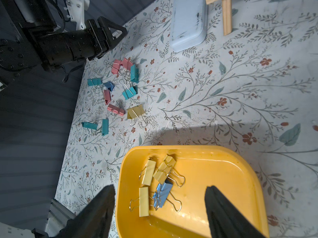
**How far to the left or right of where the gripper is pointing is the storage box at (213,169)?
A. 9.2cm to the right
B. 9.2cm to the left**
A.

**How much further along its pointing direction must the tool tip go to reach the level of the storage box at (213,169)?
A. 11.1cm
B. 21.4cm**
A.

